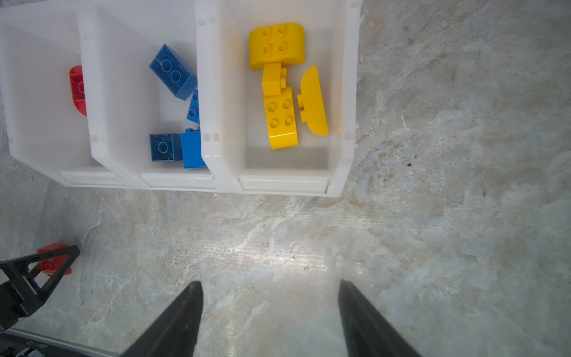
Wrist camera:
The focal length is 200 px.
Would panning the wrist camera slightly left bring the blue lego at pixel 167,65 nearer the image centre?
yes

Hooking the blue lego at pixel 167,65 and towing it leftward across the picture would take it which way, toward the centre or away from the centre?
away from the centre

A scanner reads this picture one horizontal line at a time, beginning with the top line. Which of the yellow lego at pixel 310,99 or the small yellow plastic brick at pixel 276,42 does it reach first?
the small yellow plastic brick

